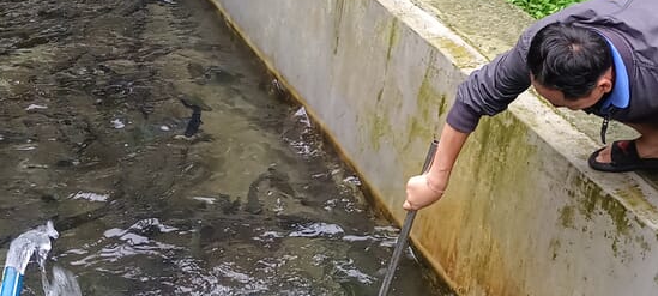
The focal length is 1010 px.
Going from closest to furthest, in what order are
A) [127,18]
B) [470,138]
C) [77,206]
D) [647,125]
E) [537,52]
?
1. [537,52]
2. [647,125]
3. [470,138]
4. [77,206]
5. [127,18]

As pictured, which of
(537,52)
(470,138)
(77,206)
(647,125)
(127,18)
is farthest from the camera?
(127,18)

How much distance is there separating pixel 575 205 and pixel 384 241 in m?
1.42

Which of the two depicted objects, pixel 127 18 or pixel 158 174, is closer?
pixel 158 174

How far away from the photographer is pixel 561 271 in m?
3.84

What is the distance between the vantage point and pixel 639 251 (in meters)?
3.40

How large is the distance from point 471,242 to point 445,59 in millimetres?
830

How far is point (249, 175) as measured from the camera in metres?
5.50

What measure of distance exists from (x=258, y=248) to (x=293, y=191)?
515mm

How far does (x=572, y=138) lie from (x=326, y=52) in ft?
6.99

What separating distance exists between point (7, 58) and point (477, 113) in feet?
14.2

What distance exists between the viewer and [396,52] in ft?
16.3

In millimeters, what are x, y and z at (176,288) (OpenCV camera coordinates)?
(-675, 634, 4747)

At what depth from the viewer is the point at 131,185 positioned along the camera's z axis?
5.46 meters

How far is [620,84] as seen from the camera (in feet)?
9.97

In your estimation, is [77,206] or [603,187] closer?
[603,187]

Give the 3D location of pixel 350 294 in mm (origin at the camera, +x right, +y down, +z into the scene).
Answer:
(104, 660, 4612)

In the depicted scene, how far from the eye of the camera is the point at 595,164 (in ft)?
11.9

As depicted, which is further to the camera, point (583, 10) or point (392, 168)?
point (392, 168)

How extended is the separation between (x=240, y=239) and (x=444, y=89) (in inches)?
50.5

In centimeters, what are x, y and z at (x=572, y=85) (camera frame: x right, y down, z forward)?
(70, -18, 286)

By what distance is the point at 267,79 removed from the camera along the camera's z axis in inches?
253

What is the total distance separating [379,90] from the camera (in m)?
5.14
